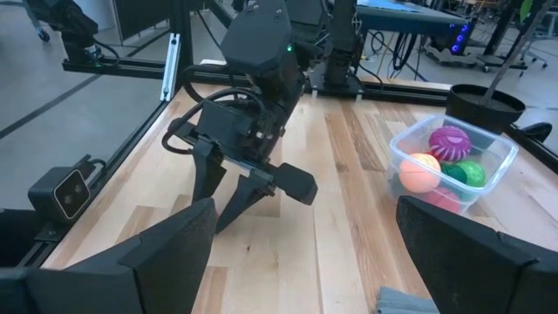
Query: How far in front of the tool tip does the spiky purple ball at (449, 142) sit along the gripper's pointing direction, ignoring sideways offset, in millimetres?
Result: Approx. 296 millimetres.
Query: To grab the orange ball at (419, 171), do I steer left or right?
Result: Should be right.
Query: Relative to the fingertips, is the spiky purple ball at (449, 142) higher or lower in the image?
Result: The spiky purple ball at (449, 142) is higher in the image.
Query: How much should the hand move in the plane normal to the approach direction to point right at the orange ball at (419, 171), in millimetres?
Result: To center the orange ball at (419, 171) on the tool axis, the gripper moves 154 millimetres right and 76 millimetres down.
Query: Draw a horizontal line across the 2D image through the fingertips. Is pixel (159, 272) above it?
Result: No.
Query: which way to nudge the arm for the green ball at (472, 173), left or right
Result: Right, as far as I can tell.
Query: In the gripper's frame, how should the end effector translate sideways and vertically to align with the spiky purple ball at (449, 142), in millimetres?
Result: In the end effector's frame, pointing the fingers straight at the spiky purple ball at (449, 142) calls for a shift of 234 millimetres right and 67 millimetres down.
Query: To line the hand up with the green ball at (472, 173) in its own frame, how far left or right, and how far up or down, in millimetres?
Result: The in-plane displacement from the gripper axis to the green ball at (472, 173) amounts to 258 millimetres right and 102 millimetres down.
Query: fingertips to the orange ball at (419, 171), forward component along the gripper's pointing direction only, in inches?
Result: 8.4 inches from the fingertips.
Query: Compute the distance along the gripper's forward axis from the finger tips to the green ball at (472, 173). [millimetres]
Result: About 267 millimetres, forward only.
